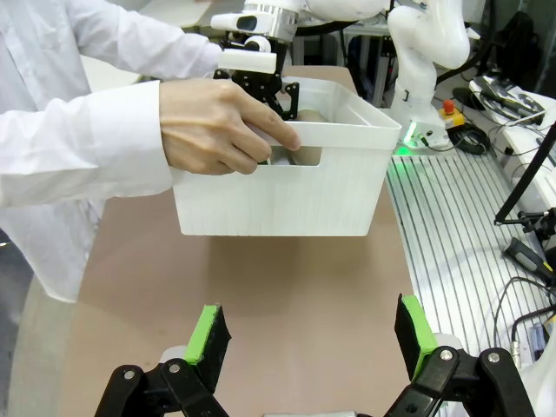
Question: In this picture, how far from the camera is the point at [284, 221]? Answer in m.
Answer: It's roughly 0.391 m from the lens.

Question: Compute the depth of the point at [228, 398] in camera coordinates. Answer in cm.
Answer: 39.7 cm.

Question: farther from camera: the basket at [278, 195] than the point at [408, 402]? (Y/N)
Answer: Y.

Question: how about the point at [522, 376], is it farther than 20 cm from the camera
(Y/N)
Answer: Y.

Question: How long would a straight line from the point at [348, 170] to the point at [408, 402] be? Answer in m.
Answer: Just about 0.300 m.

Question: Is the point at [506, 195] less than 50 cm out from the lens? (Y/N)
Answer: N.

